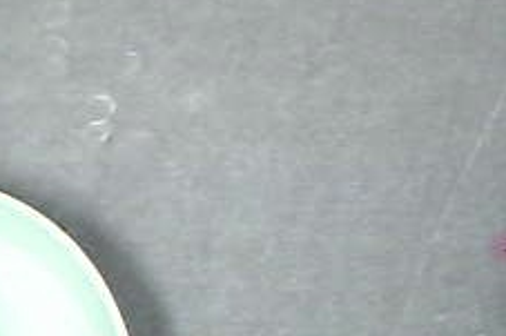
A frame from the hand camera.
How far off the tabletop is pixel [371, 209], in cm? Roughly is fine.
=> approximately 0cm
